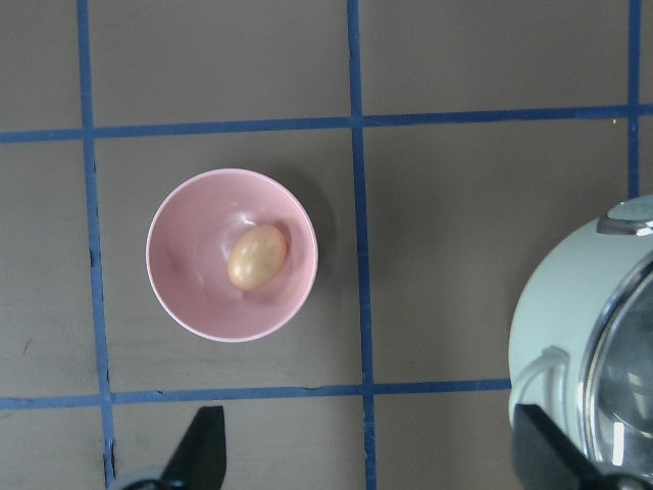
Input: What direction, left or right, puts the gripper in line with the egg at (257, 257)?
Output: Left
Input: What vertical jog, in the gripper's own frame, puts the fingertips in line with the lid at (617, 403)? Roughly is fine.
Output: Down: 9 cm
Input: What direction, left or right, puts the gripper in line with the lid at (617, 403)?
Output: Right
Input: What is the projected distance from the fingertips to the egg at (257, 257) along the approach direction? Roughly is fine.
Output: 23 cm
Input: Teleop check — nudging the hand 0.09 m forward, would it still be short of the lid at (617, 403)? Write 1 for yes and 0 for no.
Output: 1
